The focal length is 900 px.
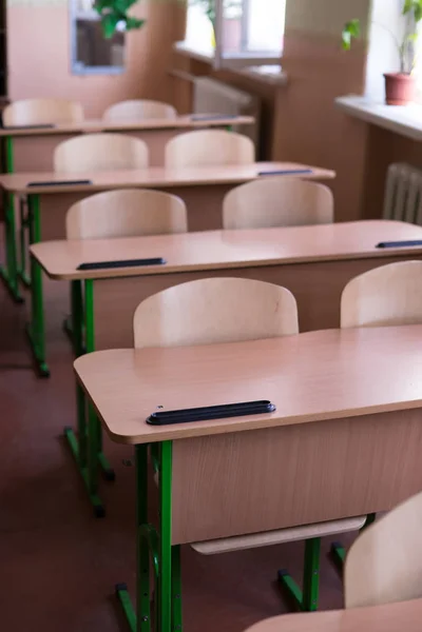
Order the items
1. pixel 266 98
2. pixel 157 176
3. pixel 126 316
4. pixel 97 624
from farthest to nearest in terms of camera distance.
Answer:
1. pixel 266 98
2. pixel 157 176
3. pixel 126 316
4. pixel 97 624

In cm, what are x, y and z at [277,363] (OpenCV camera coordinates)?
(17, 12, 223)

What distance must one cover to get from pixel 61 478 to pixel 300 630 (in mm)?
1905

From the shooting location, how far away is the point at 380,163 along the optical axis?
4828mm

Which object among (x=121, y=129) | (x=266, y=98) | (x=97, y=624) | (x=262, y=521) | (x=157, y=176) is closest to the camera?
(x=262, y=521)

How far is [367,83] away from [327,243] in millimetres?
1786

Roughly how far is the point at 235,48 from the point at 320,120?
91cm

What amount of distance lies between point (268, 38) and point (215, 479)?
482cm

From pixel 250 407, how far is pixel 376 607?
664mm

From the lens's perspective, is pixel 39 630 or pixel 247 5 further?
pixel 247 5

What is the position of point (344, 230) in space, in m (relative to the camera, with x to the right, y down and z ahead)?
(0.53, -0.34, 3.53)

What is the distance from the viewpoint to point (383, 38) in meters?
4.66

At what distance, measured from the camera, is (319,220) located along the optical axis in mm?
3721

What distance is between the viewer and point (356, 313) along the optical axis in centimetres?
251

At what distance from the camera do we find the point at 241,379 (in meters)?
2.14

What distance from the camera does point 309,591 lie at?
7.88ft

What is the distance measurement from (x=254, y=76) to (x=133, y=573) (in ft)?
13.8

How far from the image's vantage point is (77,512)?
2.91m

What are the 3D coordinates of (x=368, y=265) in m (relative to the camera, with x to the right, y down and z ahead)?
(0.58, -0.19, 3.31)

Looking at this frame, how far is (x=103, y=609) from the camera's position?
2457 mm

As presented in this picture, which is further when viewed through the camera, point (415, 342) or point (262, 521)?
point (415, 342)

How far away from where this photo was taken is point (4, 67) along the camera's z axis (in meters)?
7.12

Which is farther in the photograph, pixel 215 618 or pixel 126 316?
pixel 126 316
